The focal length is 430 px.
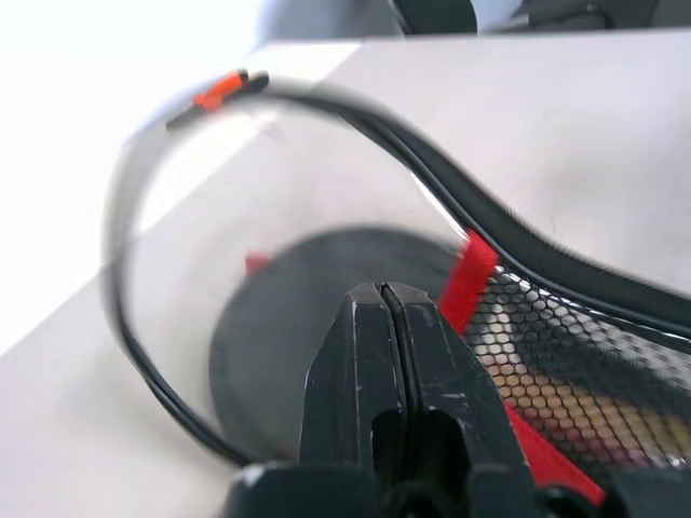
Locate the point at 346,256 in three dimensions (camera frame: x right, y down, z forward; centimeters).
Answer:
(0.2, -0.4, 28.4)

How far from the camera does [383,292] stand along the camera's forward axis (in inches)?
3.39

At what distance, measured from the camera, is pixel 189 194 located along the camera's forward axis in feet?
1.361

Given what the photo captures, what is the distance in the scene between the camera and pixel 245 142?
0.459 metres

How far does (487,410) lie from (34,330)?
0.372 meters

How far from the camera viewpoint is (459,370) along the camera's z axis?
2.62 inches

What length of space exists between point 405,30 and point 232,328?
0.660m

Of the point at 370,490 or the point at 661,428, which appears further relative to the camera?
the point at 661,428

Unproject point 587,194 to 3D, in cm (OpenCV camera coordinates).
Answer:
(16.2, -4.5, 28.0)

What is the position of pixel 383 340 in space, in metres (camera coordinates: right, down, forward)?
(0.007, 0.013, 0.070)

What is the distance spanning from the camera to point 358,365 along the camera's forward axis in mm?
65

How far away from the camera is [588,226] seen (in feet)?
0.855

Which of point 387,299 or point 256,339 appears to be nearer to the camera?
point 387,299

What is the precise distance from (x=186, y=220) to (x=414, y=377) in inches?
14.04

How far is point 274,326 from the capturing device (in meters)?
0.261

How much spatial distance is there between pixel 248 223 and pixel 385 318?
0.296 m

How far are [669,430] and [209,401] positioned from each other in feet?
0.692

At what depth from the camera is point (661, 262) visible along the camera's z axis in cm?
22.4

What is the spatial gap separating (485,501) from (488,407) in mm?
13

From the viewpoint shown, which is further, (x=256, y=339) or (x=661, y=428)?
(x=256, y=339)

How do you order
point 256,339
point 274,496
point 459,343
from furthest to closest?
point 256,339 → point 459,343 → point 274,496

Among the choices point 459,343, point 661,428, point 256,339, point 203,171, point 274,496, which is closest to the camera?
point 274,496

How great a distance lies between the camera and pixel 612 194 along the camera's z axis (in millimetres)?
274
